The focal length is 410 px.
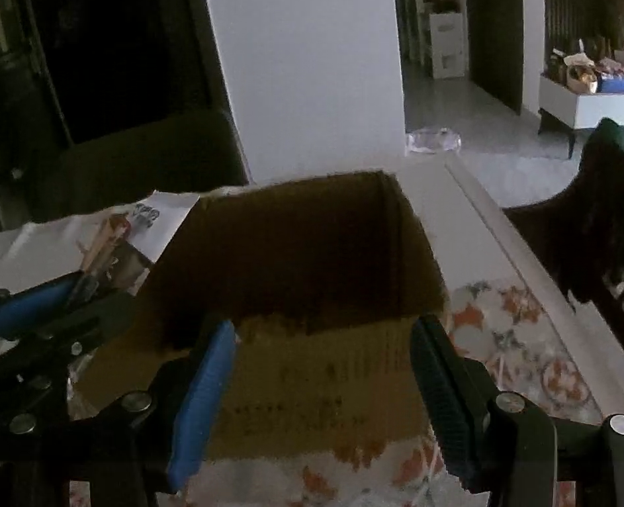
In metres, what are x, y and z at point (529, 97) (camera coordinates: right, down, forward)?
(1.410, -0.979, 2.226)

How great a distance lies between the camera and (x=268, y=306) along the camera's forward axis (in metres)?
0.376

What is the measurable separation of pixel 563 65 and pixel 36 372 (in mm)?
2399

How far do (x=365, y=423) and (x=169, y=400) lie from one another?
0.199 metres

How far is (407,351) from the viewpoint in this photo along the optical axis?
0.662ft

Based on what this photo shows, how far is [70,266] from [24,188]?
4.743 ft

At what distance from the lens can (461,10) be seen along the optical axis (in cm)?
279.8

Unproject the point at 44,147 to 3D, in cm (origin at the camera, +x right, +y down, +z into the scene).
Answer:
(-116.2, -42.4, 144.8)

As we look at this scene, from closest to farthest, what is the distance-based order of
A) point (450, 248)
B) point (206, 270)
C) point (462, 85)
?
point (206, 270) → point (450, 248) → point (462, 85)

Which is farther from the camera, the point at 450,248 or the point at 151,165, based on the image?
the point at 151,165

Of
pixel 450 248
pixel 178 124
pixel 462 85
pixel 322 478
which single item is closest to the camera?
pixel 322 478

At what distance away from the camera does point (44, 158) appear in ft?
4.844

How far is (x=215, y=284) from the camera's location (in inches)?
13.97

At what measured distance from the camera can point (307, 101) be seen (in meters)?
1.317

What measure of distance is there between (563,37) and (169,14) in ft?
6.971

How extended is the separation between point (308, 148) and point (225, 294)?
1142mm

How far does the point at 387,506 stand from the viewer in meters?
0.246

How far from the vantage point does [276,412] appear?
235 millimetres

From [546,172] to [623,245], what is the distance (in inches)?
63.57

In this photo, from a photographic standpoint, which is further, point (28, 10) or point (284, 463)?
point (28, 10)

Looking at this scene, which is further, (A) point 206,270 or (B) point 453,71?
(B) point 453,71

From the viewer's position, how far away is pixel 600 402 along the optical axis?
0.261 metres

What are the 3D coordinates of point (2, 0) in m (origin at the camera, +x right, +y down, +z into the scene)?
(-1.262, -0.958, 1.036)
